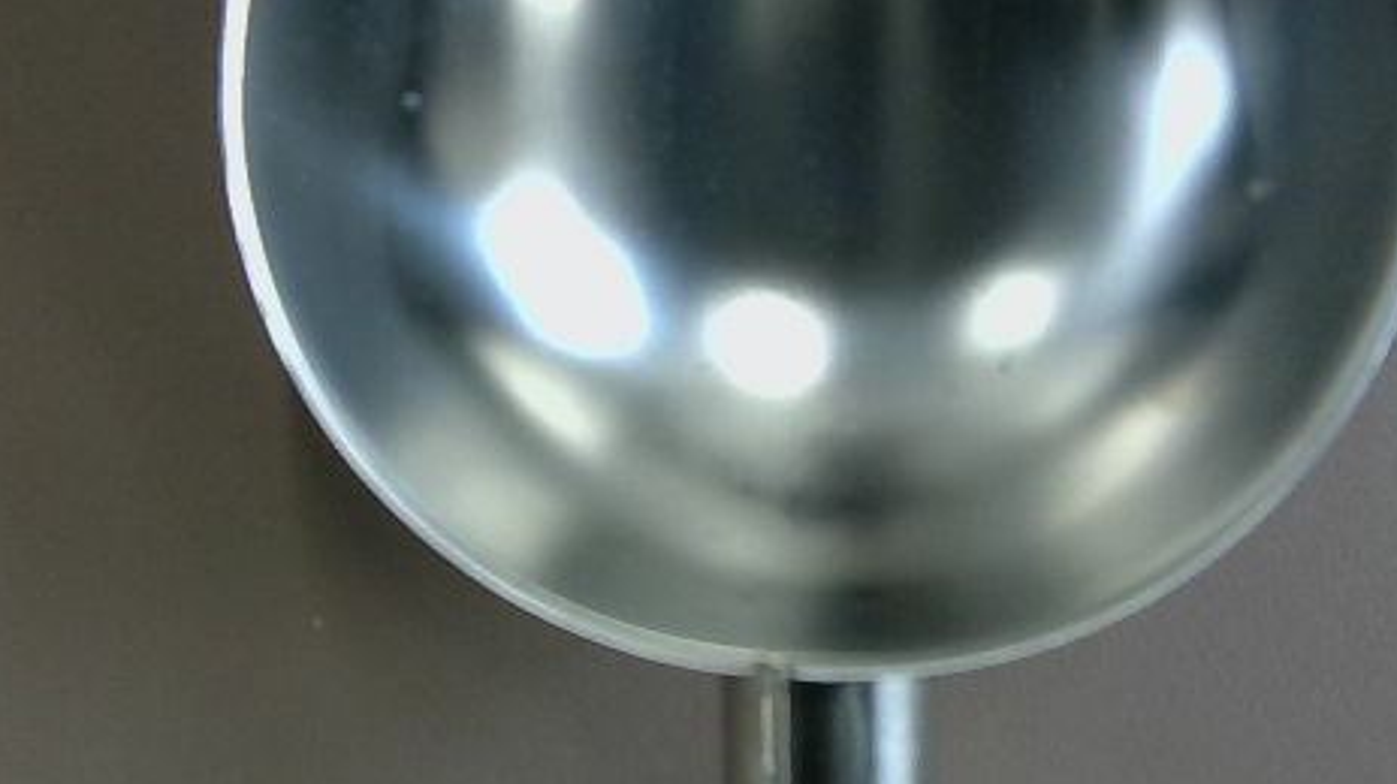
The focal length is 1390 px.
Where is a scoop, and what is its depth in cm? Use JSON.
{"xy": [840, 116], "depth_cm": 13.2}
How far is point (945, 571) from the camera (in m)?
0.122
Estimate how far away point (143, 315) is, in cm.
15.9
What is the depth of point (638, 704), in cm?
16.7
